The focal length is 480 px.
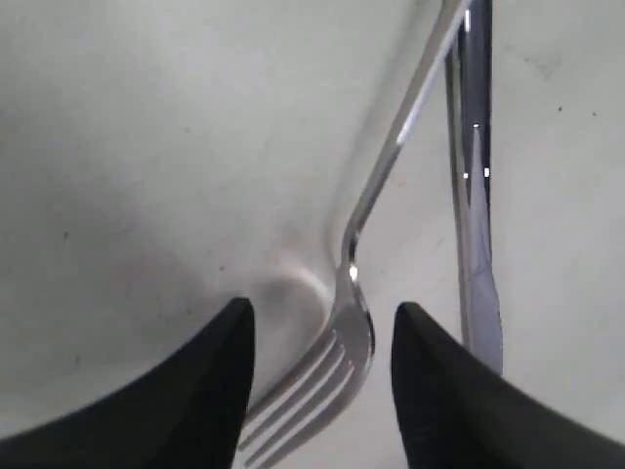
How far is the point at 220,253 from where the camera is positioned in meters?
0.125

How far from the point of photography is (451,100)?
140 millimetres

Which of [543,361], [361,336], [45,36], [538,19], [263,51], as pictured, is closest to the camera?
[45,36]

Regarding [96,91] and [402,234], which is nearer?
[96,91]

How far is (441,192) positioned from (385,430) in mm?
117

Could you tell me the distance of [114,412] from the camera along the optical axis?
6.6cm

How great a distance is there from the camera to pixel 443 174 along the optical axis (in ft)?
0.504

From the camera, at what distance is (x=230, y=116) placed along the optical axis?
109mm

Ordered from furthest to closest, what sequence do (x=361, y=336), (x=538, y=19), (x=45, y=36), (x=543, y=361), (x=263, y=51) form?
(x=543, y=361) > (x=361, y=336) > (x=538, y=19) > (x=263, y=51) > (x=45, y=36)

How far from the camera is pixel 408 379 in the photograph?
102 mm

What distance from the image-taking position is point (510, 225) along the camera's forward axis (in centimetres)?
18.6

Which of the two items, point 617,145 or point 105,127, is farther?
point 617,145

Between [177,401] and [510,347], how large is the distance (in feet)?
0.680

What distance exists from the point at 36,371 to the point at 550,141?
0.568 ft

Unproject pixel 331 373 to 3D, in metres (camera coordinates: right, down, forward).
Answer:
(0.007, 0.057, 0.174)

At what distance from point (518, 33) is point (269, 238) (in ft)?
0.304

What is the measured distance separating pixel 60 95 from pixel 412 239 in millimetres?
112

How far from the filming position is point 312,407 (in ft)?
0.582

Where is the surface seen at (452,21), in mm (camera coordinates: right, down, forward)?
(36, -50, 125)

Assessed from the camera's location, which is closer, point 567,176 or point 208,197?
point 208,197

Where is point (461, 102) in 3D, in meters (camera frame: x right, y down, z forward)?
(0.044, -0.033, 0.142)

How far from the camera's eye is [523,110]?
0.519 ft

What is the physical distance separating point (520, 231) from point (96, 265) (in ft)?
0.508
